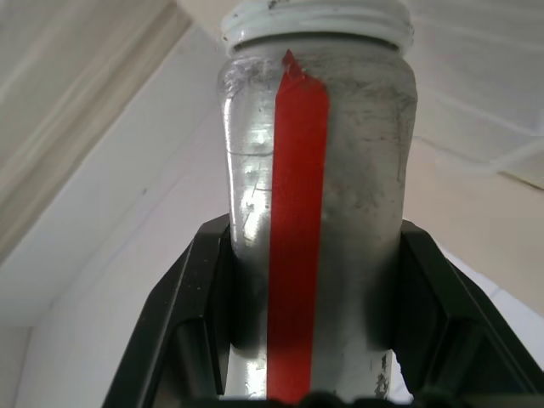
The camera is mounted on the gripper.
Input: Compute the depth of the surface at (381, 253) in camera coordinates. Measure in cm. A rough figure will do.
Output: It's roughly 7 cm from the lens.
Input: Tell me the distance from the viewpoint to the surface at (244, 99). Measure in cm. A rough figure will do.
Output: I'd say 7 cm.
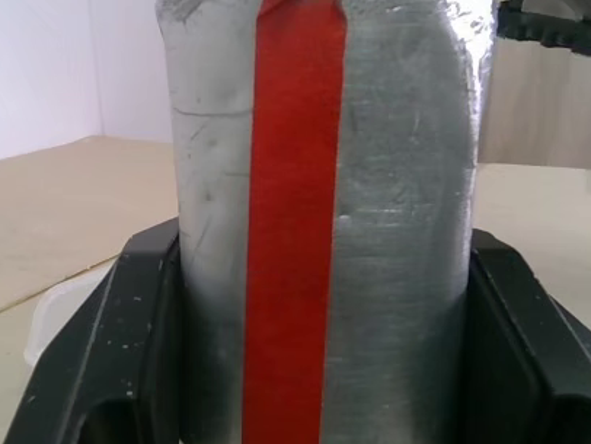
Input: Compute the depth of the surface at (251, 325) in camera coordinates. Measure in cm. A rough figure will do.
Output: It's roughly 7 cm from the lens.
Input: Tell me the distance from the viewpoint to the surface at (396, 96). Measure in cm. A rough figure will do.
Output: I'd say 6 cm.
